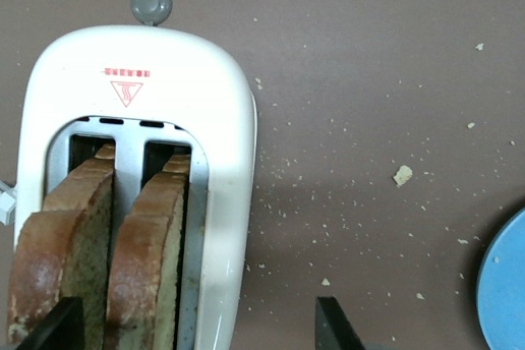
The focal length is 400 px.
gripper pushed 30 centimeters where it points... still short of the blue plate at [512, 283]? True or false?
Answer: false
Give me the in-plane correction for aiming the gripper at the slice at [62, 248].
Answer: 5.3 centimeters to the left, then 2.7 centimeters up
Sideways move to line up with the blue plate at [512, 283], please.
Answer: 27.2 centimeters to the right
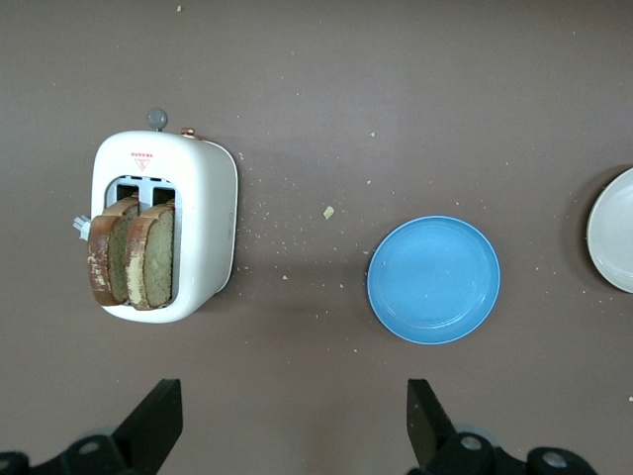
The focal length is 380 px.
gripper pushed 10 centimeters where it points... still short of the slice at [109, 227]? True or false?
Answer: true
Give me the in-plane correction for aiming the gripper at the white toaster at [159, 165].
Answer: 16.5 centimeters to the left, then 12.2 centimeters up
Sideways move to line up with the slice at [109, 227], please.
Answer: 19.6 centimeters to the left
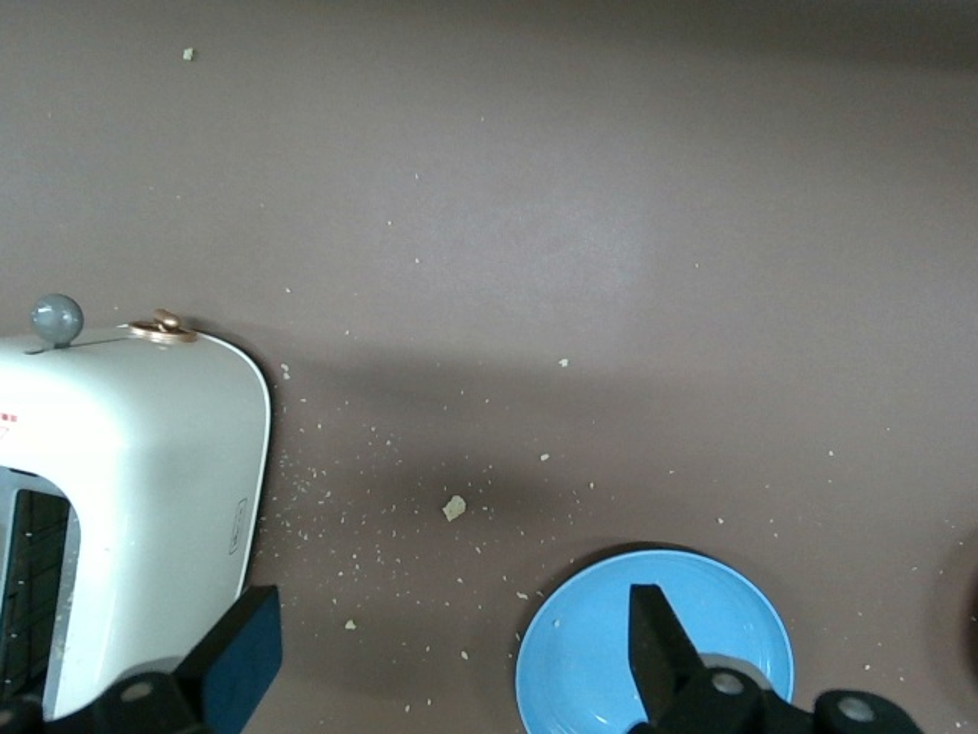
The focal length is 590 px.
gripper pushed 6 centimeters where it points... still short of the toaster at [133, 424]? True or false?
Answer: true
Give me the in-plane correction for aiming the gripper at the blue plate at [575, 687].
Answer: 7.1 centimeters to the right, then 19.6 centimeters down
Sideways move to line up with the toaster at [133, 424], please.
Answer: 15.8 centimeters to the left
